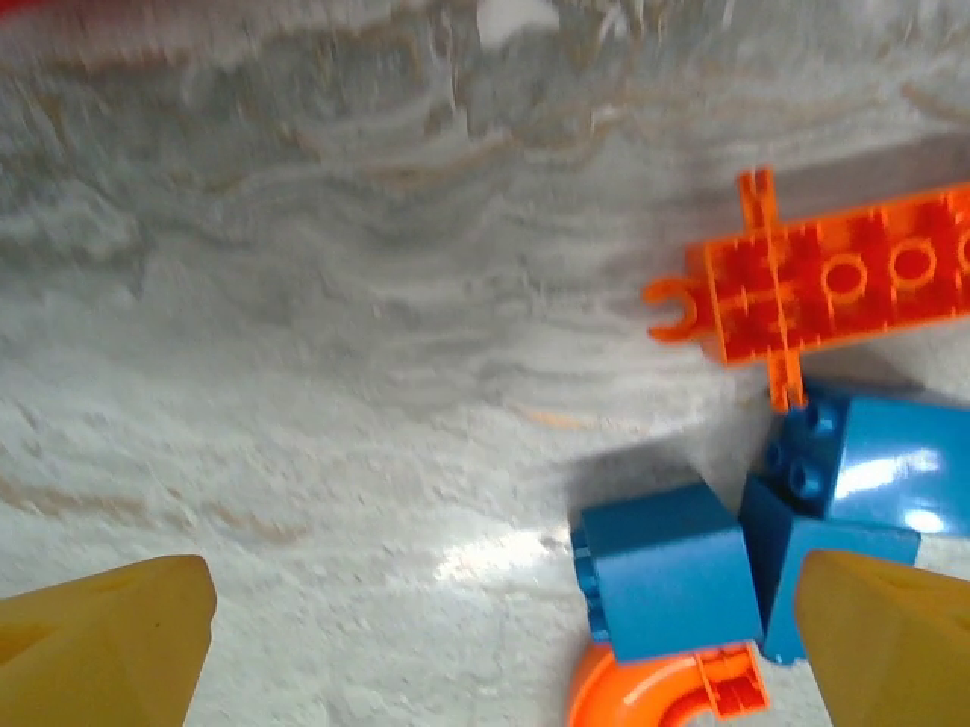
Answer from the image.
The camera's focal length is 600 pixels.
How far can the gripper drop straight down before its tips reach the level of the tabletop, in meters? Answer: 0.086
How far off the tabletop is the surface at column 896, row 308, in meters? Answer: 0.019
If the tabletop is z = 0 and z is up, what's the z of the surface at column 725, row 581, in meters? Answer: 0.033
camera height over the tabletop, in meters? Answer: 0.171
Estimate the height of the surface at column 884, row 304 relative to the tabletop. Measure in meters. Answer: 0.019
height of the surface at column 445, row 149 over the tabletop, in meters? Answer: 0.000
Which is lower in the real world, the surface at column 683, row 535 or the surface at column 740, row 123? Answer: surface at column 740, row 123
